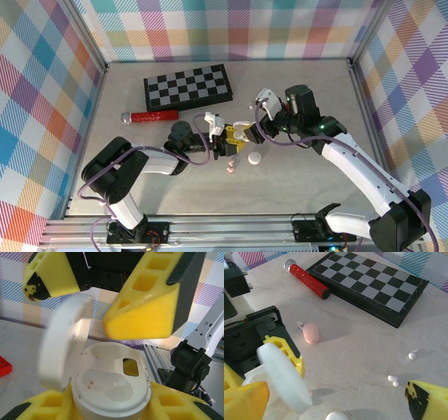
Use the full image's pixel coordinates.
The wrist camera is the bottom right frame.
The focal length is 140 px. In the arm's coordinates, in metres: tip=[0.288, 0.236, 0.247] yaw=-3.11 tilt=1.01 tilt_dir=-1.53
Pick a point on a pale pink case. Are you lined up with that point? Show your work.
Pale pink case: pixel (310, 333)
Going straight down, the gripper lands at: (338, 410)
Offset right in the image ≈ -0.070 m
Offset up in the image ≈ 0.179 m
Image right, in the arm's axes = (cos(yaw), sin(yaw)) = (cos(-3.11), sin(-3.11)) = (-1.000, -0.032)
Image up, in the arm's axes = (-sin(yaw), cos(yaw)) = (0.032, -1.000)
Move = offset right × image right + offset up × image up = -0.070 × (-1.000, -0.032) + 0.179 × (0.032, -1.000) = (0.076, -0.177) m
Target = tip + move = (0.288, 0.236) + (0.076, -0.177) = (0.364, 0.059) m
Length of the move = √(0.076² + (-0.177)²) = 0.193 m
Lined up (within 0.02 m)? 0.193 ≥ 0.02, so no
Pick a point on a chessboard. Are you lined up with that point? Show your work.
Chessboard: pixel (374, 285)
Going straight down, the gripper lands at: (338, 410)
Offset right in the image ≈ 0.118 m
Offset up in the image ≈ 0.332 m
Image right, in the arm's axes = (cos(yaw), sin(yaw)) = (cos(-3.11), sin(-3.11)) = (-1.000, -0.032)
Image up, in the arm's axes = (-sin(yaw), cos(yaw)) = (0.032, -1.000)
Move = offset right × image right + offset up × image up = 0.118 × (-1.000, -0.032) + 0.332 × (0.032, -1.000) = (-0.107, -0.336) m
Target = tip + move = (0.288, 0.236) + (-0.107, -0.336) = (0.181, -0.100) m
Length of the move = √((-0.107)² + (-0.336)²) = 0.353 m
Lined up (within 0.02 m)? 0.353 ≥ 0.02, so no
